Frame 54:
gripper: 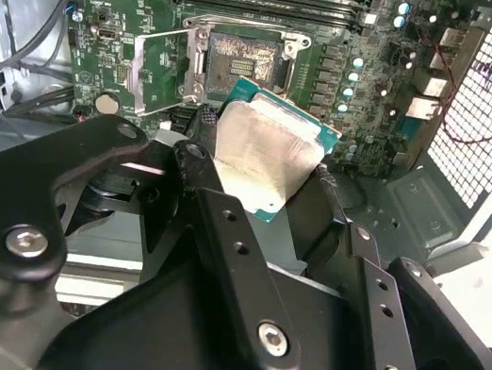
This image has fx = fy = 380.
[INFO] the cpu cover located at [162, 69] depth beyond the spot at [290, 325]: 24.5 centimetres
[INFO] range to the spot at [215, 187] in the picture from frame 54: 9.9 centimetres
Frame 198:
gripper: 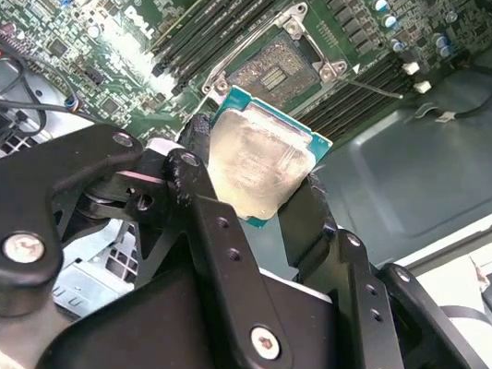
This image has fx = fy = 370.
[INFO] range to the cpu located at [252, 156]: 14.2 centimetres
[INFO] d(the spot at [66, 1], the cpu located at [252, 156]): 21.9 centimetres
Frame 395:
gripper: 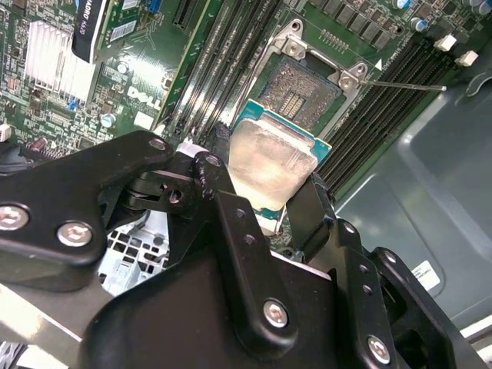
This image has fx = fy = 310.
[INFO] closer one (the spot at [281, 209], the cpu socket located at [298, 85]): the spot at [281, 209]
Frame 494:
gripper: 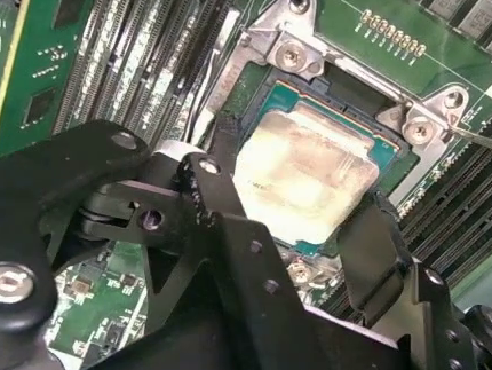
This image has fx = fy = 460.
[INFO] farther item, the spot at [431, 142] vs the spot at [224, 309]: the spot at [431, 142]
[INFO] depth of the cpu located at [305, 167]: 14.5 centimetres
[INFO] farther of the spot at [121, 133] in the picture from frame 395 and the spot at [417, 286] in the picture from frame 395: the spot at [121, 133] in the picture from frame 395
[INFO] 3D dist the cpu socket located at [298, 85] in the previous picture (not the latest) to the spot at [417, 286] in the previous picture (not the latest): 16.0 centimetres
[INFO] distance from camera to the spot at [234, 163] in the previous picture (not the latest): 14.3 centimetres
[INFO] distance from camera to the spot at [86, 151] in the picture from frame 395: 8.4 centimetres
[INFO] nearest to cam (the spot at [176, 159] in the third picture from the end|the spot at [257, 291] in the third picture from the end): the spot at [257, 291] in the third picture from the end
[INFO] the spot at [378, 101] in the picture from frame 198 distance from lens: 31.2 centimetres
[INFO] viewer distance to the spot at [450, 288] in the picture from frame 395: 16.2 centimetres
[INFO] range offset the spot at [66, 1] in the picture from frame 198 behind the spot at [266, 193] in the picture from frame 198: 10.9 centimetres
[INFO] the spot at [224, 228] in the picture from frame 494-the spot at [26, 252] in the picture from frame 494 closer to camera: the spot at [26, 252] in the picture from frame 494
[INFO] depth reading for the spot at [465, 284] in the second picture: 38.7 centimetres
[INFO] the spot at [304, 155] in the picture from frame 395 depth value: 14.0 centimetres
